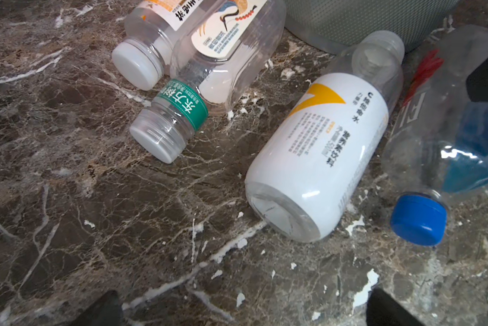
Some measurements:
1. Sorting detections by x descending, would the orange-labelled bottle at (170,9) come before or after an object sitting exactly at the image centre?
After.
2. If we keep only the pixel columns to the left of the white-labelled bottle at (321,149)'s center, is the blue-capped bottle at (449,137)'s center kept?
No.
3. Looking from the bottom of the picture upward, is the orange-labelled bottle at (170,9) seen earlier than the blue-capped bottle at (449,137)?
No.
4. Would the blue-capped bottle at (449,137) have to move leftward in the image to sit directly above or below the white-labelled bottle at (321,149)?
Yes.
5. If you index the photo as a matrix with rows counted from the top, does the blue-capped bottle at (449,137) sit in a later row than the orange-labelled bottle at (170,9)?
Yes.
